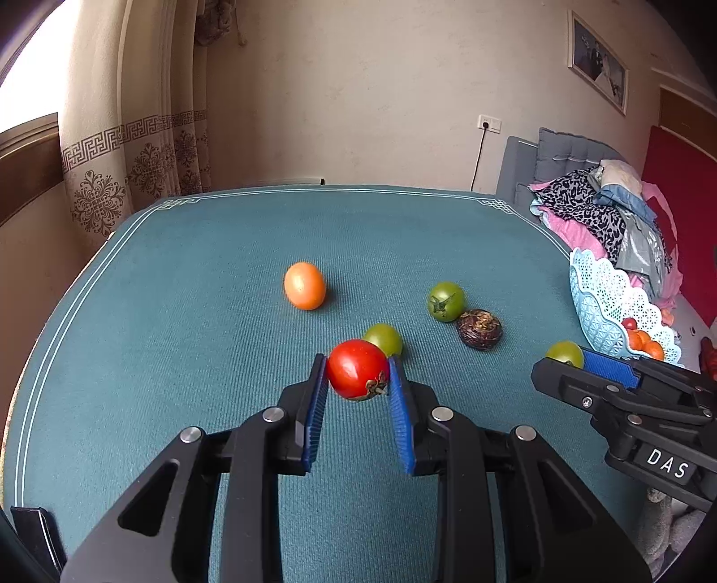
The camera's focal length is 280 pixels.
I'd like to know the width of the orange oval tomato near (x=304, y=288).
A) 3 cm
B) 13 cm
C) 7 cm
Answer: A
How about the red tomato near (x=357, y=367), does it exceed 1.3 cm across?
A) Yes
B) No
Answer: A
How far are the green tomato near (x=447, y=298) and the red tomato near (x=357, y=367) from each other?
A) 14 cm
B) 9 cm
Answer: A
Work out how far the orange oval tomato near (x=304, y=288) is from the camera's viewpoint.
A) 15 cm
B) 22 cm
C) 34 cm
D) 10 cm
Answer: B
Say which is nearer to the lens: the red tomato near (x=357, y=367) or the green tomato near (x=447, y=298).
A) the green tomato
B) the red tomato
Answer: B
